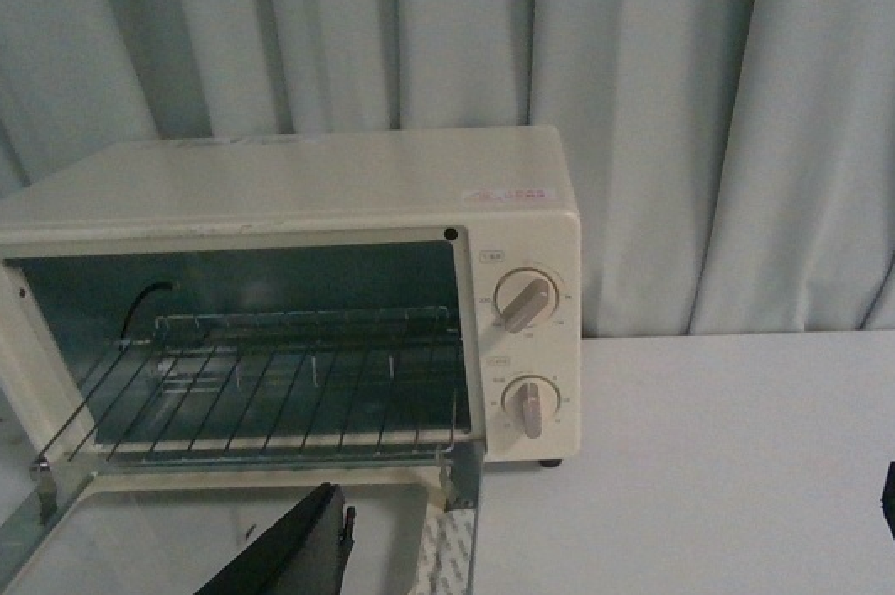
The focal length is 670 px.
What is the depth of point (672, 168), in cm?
56.0
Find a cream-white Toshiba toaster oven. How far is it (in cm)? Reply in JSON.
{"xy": [243, 323], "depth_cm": 56.7}
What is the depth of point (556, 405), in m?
0.433
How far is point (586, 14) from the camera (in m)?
0.485
